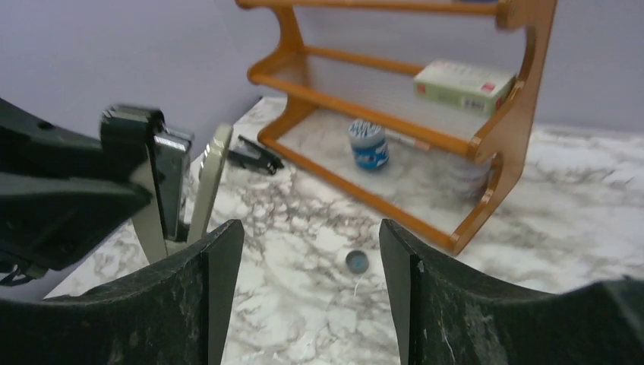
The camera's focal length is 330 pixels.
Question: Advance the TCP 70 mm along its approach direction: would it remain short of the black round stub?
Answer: yes

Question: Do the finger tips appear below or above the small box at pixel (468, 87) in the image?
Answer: below

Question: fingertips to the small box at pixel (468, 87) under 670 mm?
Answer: yes

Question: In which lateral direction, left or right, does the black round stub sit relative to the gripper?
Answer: right

